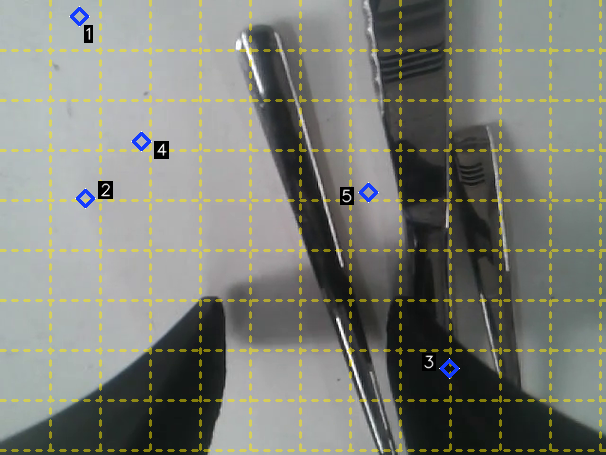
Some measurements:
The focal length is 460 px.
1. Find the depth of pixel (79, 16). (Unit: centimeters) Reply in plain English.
Looking through the camera, pixel (79, 16) is about 10 centimeters away.
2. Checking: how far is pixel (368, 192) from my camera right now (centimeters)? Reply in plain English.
The camera depth at pixel (368, 192) is 11 centimeters.
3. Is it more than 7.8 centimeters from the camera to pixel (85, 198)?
yes
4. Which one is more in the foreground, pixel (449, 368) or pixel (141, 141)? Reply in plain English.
For pixel (449, 368) versus pixel (141, 141), closer to the camera is pixel (449, 368).
